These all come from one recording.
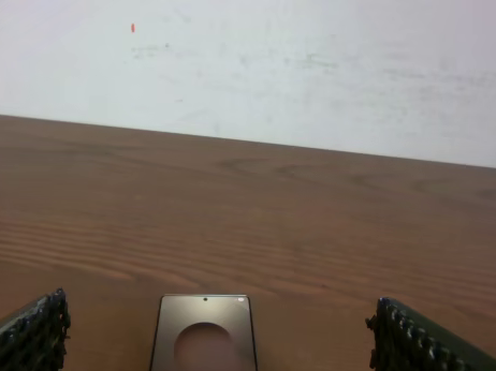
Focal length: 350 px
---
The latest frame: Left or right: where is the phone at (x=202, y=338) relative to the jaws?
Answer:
I'd say left.
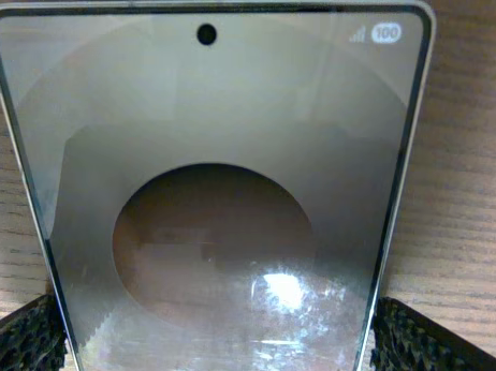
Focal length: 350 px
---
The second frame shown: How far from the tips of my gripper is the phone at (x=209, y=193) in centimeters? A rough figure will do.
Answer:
About 4 cm from the phone at (x=209, y=193).
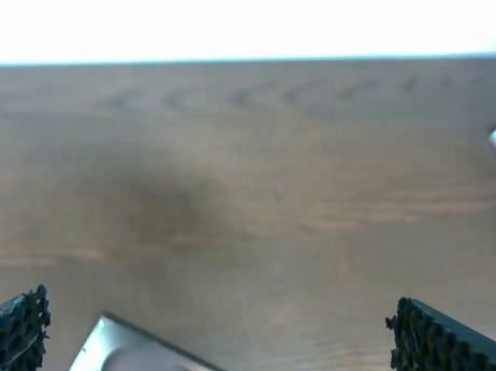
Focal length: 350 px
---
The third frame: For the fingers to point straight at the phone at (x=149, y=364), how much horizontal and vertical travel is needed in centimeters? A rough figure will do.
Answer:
It needs 8 cm left and 25 cm down.
